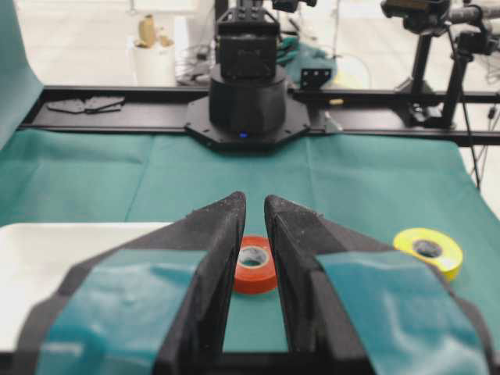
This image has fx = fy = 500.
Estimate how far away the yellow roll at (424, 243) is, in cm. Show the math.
True size ≈ 7.5 cm
Edges: (403, 230), (460, 266)
Size in the image = √((460 − 403)² + (266 − 230)²) = 67 px
Distance from the camera = focal length × true size / size in the image = 500 × 7.5 / 67 = 56.0 cm
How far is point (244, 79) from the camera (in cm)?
77.9
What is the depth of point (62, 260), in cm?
54.3
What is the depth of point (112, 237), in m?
0.537
